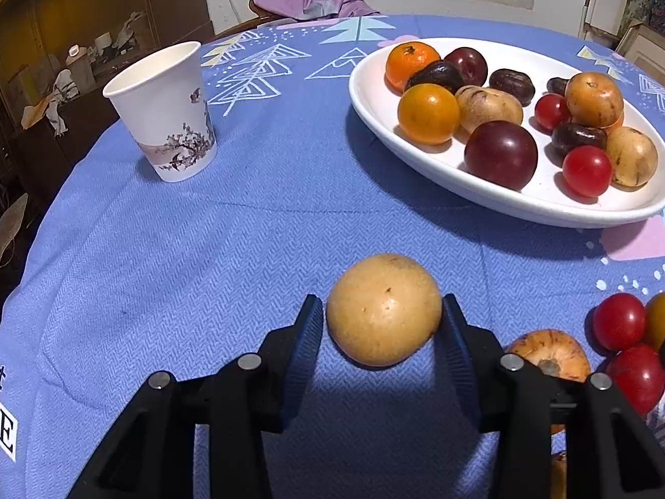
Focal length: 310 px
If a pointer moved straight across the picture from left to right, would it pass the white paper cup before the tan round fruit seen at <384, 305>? yes
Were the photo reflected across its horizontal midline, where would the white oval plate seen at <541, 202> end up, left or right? right
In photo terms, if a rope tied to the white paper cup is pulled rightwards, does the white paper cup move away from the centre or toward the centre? toward the centre
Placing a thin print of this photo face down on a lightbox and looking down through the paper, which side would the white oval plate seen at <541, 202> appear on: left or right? left
